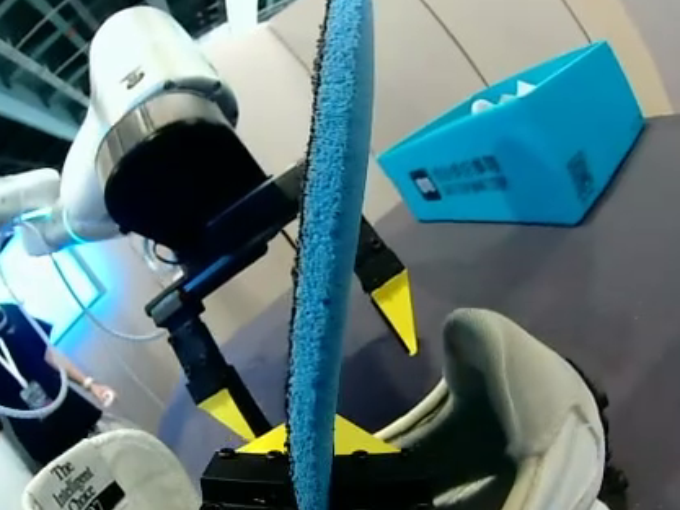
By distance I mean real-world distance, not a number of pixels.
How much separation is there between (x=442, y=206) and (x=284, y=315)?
14.19 inches

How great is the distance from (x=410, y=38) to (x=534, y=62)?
2.336 ft

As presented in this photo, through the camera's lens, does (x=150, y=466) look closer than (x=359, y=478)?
No

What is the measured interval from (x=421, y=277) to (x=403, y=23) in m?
1.77

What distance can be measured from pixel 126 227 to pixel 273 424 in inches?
11.39

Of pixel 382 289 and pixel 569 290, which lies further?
pixel 569 290

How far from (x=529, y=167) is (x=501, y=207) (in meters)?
0.09

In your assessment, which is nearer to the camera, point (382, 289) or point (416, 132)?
point (382, 289)

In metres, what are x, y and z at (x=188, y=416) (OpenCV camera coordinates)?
(-0.261, 0.275, 0.503)

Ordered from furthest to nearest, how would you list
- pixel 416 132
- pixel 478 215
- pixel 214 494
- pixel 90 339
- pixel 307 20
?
pixel 307 20, pixel 90 339, pixel 416 132, pixel 478 215, pixel 214 494

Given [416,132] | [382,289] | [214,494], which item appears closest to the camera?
[214,494]

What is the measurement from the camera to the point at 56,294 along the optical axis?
1396 mm

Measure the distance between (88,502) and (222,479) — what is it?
0.205 ft

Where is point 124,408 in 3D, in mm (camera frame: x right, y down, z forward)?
(-1176, 814, 1468)

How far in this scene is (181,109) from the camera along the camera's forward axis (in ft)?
0.39

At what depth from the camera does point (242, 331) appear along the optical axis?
76.8 centimetres

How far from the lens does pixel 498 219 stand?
16.20 inches

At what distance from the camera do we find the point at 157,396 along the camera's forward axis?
1.61 m

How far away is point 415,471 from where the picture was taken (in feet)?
0.24

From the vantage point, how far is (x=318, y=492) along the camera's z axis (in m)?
0.07

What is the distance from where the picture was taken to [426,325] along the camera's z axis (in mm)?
333

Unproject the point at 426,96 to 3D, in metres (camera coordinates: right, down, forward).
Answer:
(0.479, -0.877, 1.711)

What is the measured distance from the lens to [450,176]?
1.469 ft
